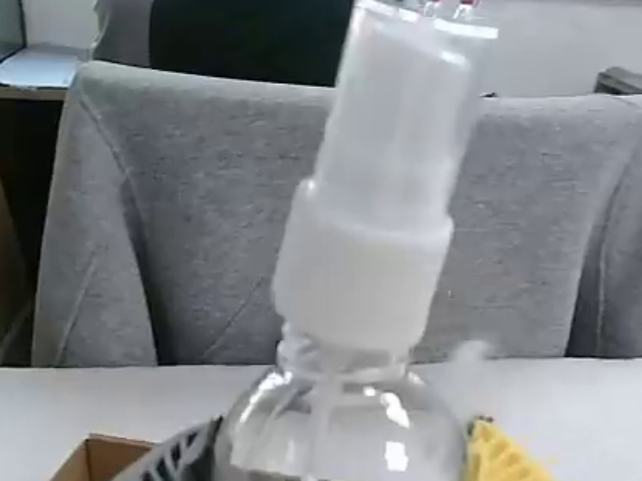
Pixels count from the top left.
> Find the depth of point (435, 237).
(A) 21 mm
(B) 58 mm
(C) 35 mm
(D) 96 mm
D
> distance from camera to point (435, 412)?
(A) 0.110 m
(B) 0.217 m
A
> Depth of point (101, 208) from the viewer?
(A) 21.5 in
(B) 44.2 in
A
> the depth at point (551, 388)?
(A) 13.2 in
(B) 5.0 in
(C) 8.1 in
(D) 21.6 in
D
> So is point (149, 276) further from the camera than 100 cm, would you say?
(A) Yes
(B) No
B
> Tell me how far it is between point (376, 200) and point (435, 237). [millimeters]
10 mm
